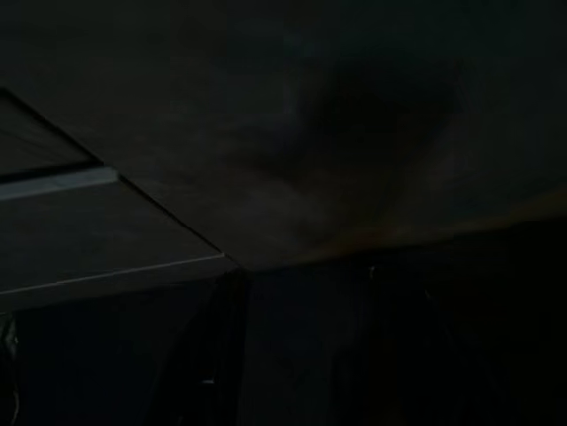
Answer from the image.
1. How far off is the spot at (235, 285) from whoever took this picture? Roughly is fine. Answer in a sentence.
It's about 99mm away.
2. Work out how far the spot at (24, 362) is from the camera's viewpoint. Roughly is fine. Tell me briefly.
About 673mm from the camera.
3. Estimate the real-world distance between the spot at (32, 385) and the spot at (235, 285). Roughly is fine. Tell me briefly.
Straight line: 804mm.
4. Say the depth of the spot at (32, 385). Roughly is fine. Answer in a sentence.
It's about 673mm away.
